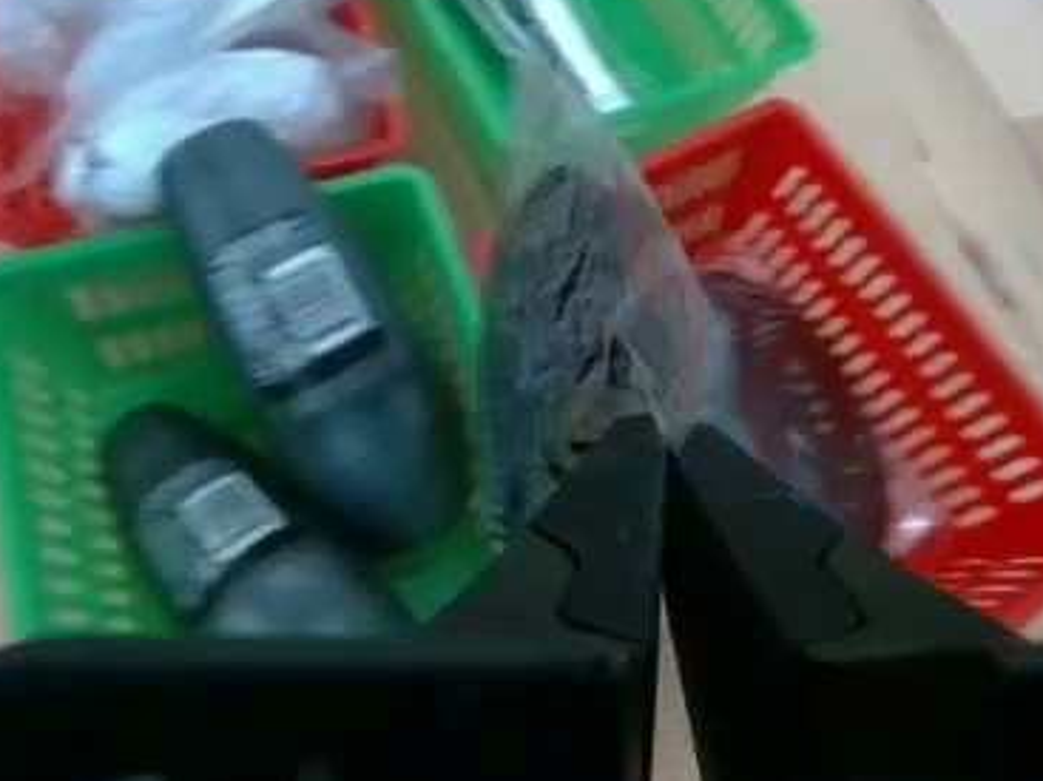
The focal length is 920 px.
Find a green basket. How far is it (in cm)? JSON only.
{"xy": [95, 345], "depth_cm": 24.4}
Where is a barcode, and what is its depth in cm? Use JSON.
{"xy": [316, 302], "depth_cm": 21.4}
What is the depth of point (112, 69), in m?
0.229
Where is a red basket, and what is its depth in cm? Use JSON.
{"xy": [757, 188], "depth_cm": 29.4}
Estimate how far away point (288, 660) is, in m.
0.035
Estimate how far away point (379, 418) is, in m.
0.219
